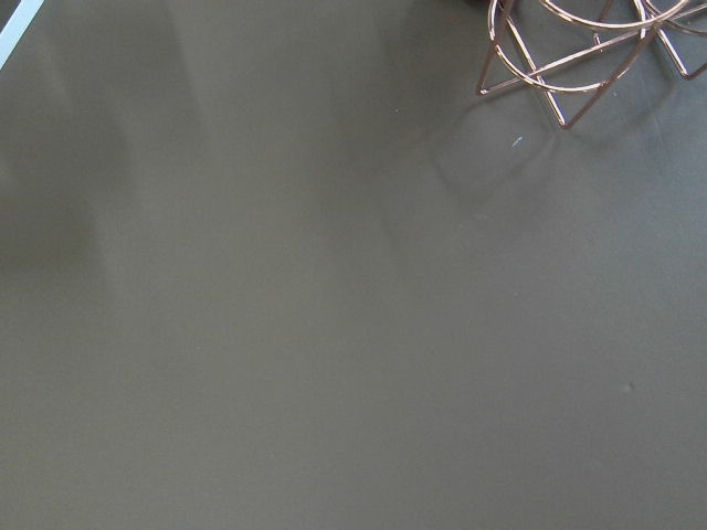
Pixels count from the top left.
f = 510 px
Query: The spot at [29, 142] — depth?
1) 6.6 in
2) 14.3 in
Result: 2) 14.3 in
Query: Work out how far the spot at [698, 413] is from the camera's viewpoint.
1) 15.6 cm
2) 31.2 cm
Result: 2) 31.2 cm
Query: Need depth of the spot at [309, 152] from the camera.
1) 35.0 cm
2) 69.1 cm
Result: 1) 35.0 cm
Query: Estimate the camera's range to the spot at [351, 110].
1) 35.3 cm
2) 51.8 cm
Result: 1) 35.3 cm
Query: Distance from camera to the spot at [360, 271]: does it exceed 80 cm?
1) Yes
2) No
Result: 2) No
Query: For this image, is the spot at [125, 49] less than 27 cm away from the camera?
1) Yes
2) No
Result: 2) No
